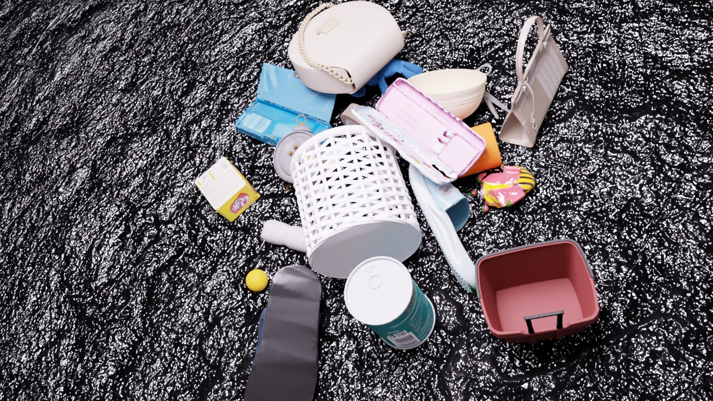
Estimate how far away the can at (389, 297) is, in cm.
76.9
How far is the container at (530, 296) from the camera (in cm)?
67.7
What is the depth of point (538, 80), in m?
0.817
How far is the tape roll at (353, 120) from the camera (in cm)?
98.9
